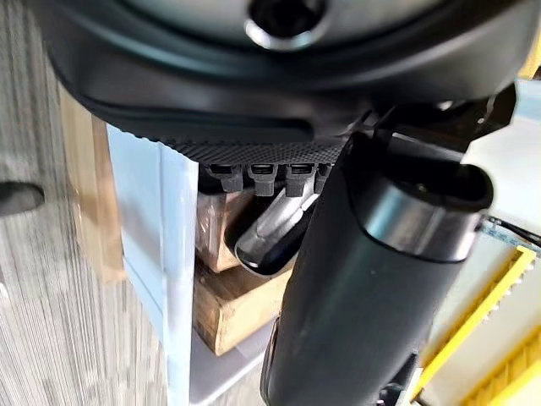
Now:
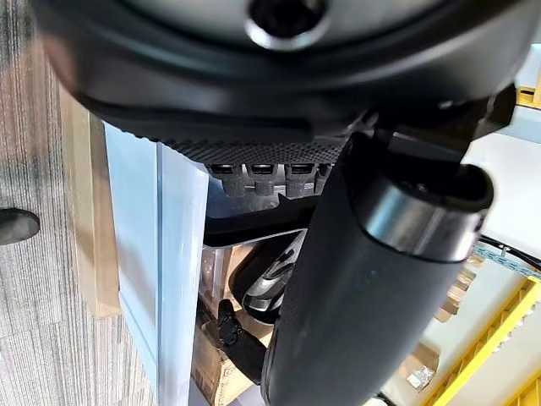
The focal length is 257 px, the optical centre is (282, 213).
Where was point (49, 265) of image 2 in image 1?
[54, 235]
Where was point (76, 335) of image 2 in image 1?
[84, 303]
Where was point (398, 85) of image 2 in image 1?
on the gripper
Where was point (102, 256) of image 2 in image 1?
[105, 222]
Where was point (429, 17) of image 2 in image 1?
on the gripper
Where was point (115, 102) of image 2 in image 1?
on the gripper
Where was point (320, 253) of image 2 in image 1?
on the gripper
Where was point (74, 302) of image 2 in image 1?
[81, 272]
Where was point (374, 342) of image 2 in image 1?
on the gripper
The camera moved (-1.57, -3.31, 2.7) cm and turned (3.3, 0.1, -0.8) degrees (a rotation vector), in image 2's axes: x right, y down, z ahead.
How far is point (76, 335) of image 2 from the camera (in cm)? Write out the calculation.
Match in image 1: (84, 303)
Lens distortion: small
Without the rotation = (84, 303) rotated by (-3.3, -0.1, 0.8) degrees = (78, 317)
Parallax in y = 317 − 335 = -18 px
Pixels from centre = 317 − 213 = 104 px
Depth = (focal length × move down − pixels from centre × move ahead) ÷ parallax = (257 × (-3.31) − 104 × 2.7) ÷ (-18) = (-850.67 − 280.8) ÷ (-18) = -1131.47 ÷ (-18) = 62.9 cm
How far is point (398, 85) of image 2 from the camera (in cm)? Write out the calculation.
Match in image 1: it moves with the camera, so can't triangulate
Depth by eye ≈ 4.5 cm
